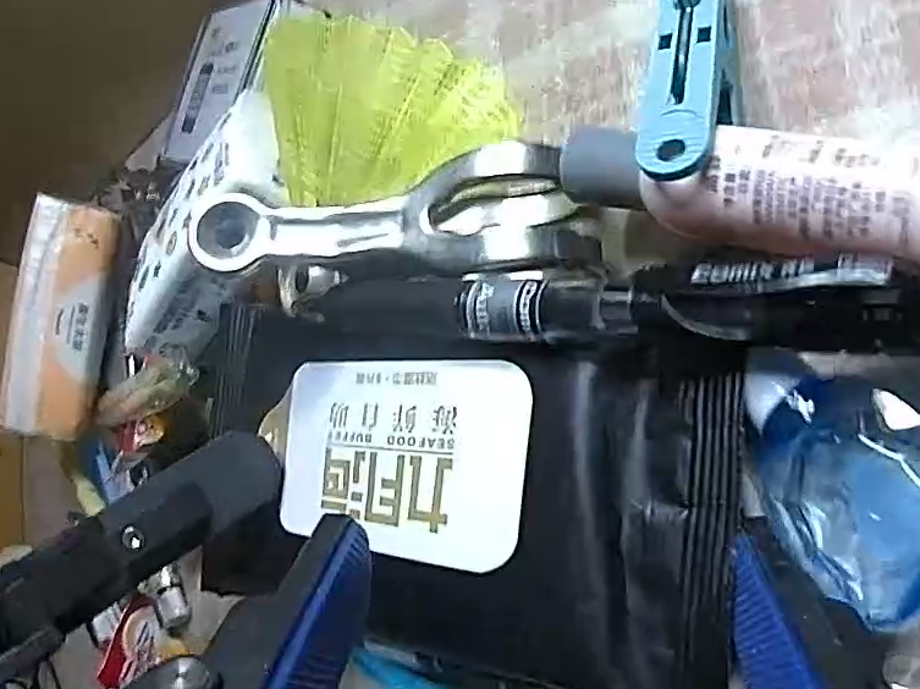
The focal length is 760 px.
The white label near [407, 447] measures 3.9 cm across.
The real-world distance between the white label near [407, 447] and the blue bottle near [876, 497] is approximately 8.8 cm.
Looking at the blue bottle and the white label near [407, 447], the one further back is the white label.
